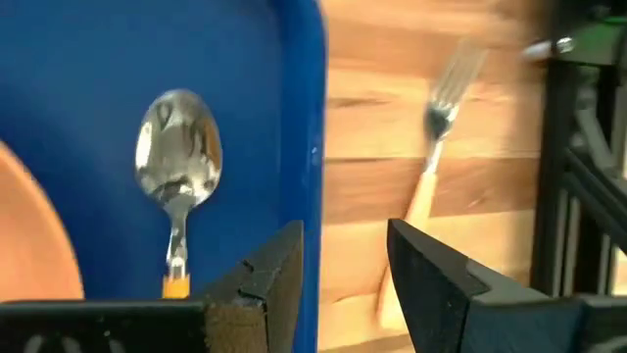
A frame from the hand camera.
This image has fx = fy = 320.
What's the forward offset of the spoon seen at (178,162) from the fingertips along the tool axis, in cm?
around 5.9 centimeters
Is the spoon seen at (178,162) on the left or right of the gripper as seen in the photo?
left
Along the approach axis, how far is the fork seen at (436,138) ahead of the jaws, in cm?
around 13.2 centimeters
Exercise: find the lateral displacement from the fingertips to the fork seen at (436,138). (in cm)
right: 7.7 centimeters
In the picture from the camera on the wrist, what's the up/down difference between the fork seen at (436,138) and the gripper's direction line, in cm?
up: 0.1 centimeters
